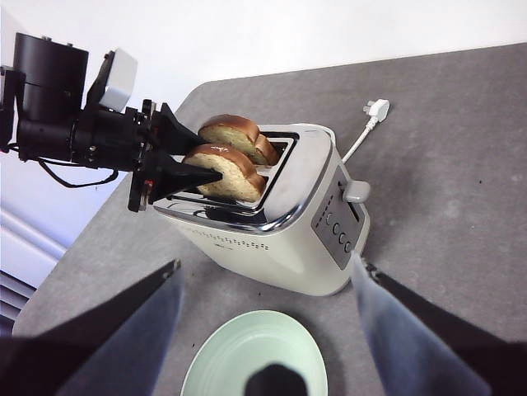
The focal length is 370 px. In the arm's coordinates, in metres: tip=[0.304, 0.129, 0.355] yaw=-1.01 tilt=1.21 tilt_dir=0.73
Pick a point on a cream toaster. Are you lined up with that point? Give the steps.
Cream toaster: at (280, 239)
Going straight down, the gripper lands: below the picture
Offset right in the picture ≈ -0.065 m
Offset up in the picture ≈ 0.168 m
Picture right, in the arm's axes = (cos(yaw), sin(yaw)) = (cos(-1.01), sin(-1.01)) = (0.532, -0.847)
Picture up, in the arm's axes = (-sin(yaw), cos(yaw)) = (0.847, 0.532)
Move = offset right × picture right + offset up × picture up = -0.065 × (0.532, -0.847) + 0.168 × (0.847, 0.532) = (0.108, 0.144) m
New position = tip + move = (0.304, 0.129) + (0.108, 0.144) = (0.412, 0.273) m
Distance to move = √(0.108² + 0.144²) = 0.180 m
Lined up (within 0.02 m)? 0.180 ≥ 0.02, so no
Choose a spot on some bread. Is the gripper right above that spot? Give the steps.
Bread: at (229, 175)
Going straight down, the gripper lands: below the picture
Offset right in the picture ≈ -0.108 m
Offset up in the picture ≈ 0.244 m
Picture right, in the arm's axes = (cos(yaw), sin(yaw)) = (cos(-1.01), sin(-1.01)) = (0.532, -0.847)
Picture up, in the arm's axes = (-sin(yaw), cos(yaw)) = (0.847, 0.532)
Move = offset right × picture right + offset up × picture up = -0.108 × (0.532, -0.847) + 0.244 × (0.847, 0.532) = (0.149, 0.221) m
New position = tip + move = (0.304, 0.129) + (0.149, 0.221) = (0.453, 0.350) m
Distance to move = √(0.149² + 0.221²) = 0.267 m
Lined up (within 0.02 m)? 0.267 ≥ 0.02, so no
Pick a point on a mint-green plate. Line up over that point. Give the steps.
Mint-green plate: at (256, 355)
Going straight down, the gripper lands: below the picture
Offset right in the picture ≈ -0.168 m
Offset up in the picture ≈ 0.130 m
Picture right, in the arm's axes = (cos(yaw), sin(yaw)) = (cos(-1.01), sin(-1.01)) = (0.532, -0.847)
Picture up, in the arm's axes = (-sin(yaw), cos(yaw)) = (0.847, 0.532)
Move = offset right × picture right + offset up × picture up = -0.168 × (0.532, -0.847) + 0.130 × (0.847, 0.532) = (0.021, 0.211) m
New position = tip + move = (0.304, 0.129) + (0.021, 0.211) = (0.325, 0.340) m
Distance to move = √(0.021² + 0.211²) = 0.212 m
Lined up already (within 0.02 m)? 0.212 ≥ 0.02, so no
